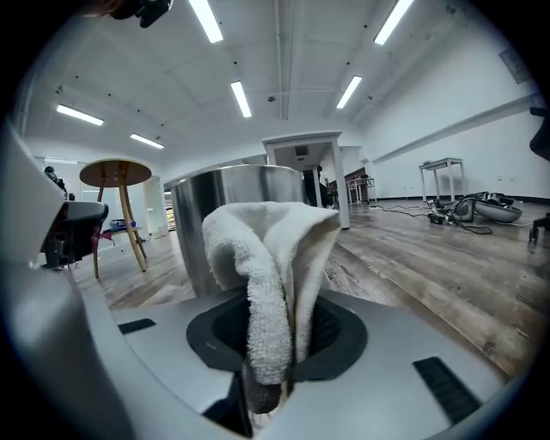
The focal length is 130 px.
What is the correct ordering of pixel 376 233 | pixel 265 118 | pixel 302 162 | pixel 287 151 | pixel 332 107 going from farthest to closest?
pixel 265 118, pixel 332 107, pixel 302 162, pixel 287 151, pixel 376 233

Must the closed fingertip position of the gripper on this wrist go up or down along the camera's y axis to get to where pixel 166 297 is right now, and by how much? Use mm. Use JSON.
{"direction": "down", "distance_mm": 220}

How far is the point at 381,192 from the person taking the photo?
3869 mm

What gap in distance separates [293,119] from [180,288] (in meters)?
5.407

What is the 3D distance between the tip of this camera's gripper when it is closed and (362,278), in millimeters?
375

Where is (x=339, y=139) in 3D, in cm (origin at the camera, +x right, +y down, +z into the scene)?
(224.3, -298.1, 401.3)

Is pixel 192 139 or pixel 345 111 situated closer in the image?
pixel 345 111

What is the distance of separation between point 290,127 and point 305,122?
61.5cm

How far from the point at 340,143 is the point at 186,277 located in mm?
5428

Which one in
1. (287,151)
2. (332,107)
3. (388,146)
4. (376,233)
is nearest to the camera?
(376,233)

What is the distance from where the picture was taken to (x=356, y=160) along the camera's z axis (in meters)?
4.764

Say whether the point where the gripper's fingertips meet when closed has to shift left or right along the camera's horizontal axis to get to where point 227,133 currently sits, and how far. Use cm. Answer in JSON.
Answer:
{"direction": "left", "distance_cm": 182.0}

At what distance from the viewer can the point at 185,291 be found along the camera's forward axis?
388 mm

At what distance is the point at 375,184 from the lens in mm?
4066

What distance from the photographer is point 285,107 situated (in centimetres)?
338.8

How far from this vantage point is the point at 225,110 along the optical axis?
3.260 meters

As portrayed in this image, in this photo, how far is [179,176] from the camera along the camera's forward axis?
4.347 m

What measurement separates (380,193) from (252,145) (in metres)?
4.924

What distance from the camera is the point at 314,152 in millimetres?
1080

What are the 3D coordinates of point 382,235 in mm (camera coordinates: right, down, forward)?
(622, 85, 641)

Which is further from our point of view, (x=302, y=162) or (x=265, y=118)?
(x=265, y=118)

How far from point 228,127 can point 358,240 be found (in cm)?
536.7

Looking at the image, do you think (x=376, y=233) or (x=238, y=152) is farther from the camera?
(x=238, y=152)

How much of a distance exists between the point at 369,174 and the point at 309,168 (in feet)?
14.256

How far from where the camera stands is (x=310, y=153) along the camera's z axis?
108.0 cm

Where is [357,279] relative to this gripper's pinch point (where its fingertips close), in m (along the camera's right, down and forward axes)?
(0.249, 0.124, 0.233)

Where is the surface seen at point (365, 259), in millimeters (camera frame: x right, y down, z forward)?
(349, 149, 446)
